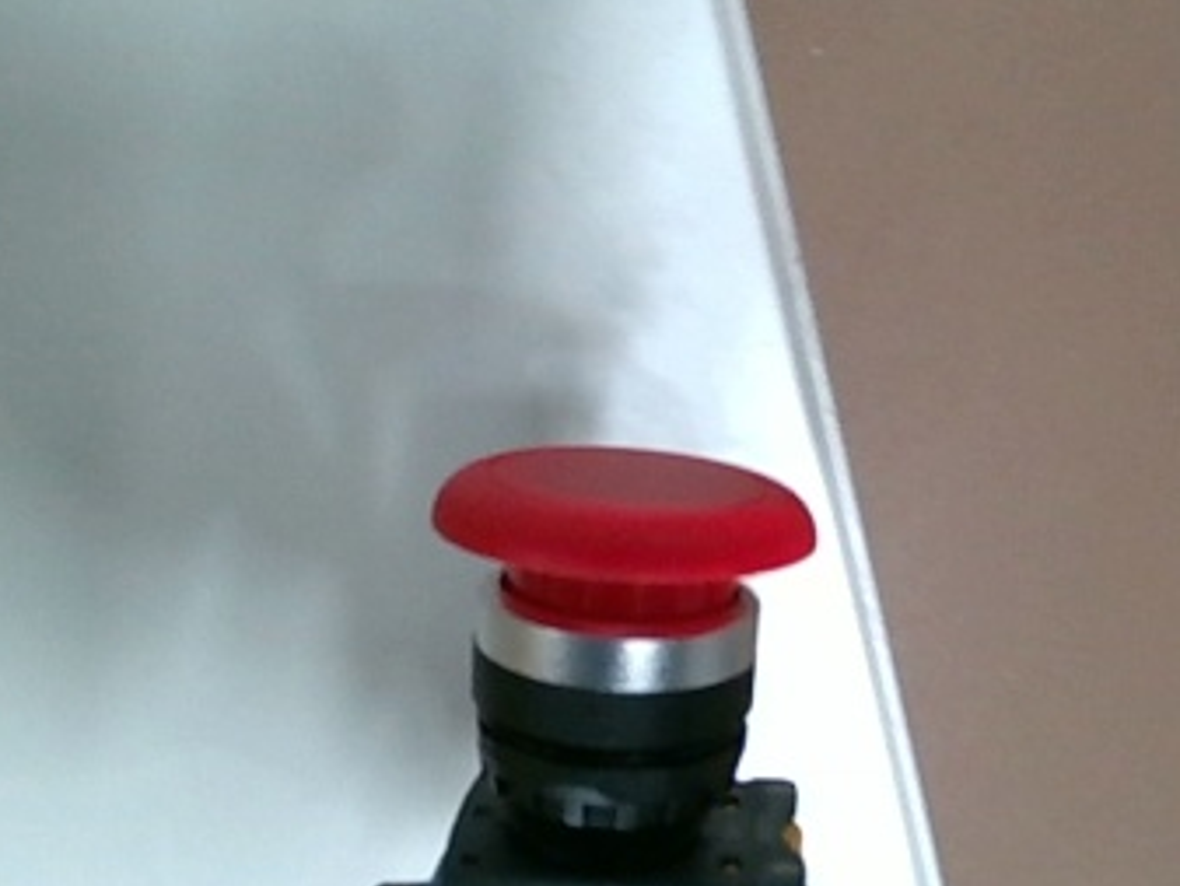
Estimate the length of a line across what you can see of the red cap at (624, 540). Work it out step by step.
Actual size ≈ 3.9 cm
Edge pixels: (438, 529), (809, 552)
Size in pixels = √((809 − 438)² + (552 − 529)²) = 372 px
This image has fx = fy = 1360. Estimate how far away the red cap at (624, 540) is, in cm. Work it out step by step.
Depth = focal length × actual size ÷ size in pixels = 1360 × 3.9 ÷ 372 = 14.3 cm
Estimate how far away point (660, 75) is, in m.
0.220
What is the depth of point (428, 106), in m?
0.222
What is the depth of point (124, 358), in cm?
23.7
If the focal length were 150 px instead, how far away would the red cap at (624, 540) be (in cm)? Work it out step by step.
Depth = focal length × actual size ÷ size in pixels = 150 × 3.9 ÷ 372 = 1.6 cm
